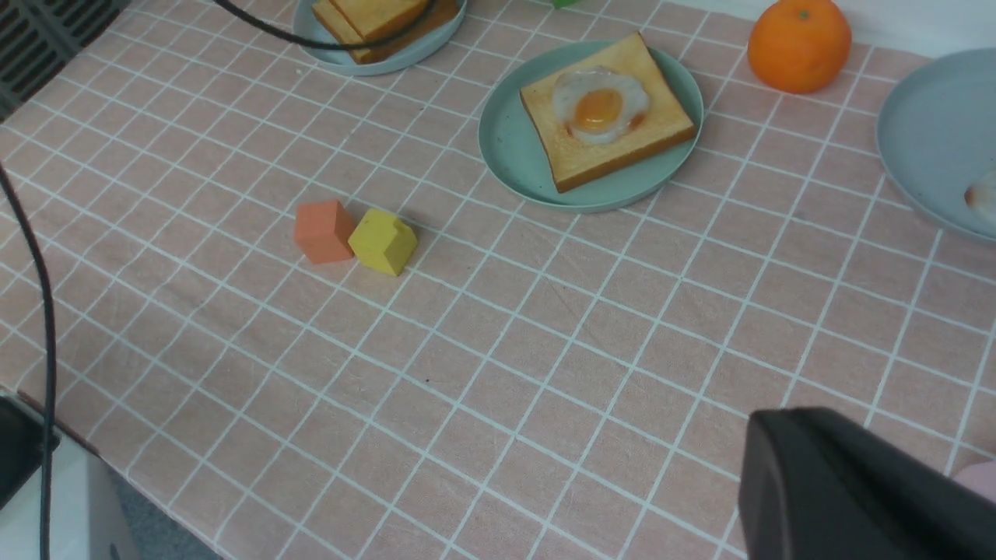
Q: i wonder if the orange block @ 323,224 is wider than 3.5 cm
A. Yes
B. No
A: A
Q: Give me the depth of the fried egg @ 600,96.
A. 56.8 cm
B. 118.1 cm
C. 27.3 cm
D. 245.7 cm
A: A
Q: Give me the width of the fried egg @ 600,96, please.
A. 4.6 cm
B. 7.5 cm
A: B
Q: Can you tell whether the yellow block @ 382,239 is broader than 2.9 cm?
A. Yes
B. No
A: A
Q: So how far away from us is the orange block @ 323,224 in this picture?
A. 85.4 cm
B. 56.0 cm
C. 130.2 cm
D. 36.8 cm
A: B
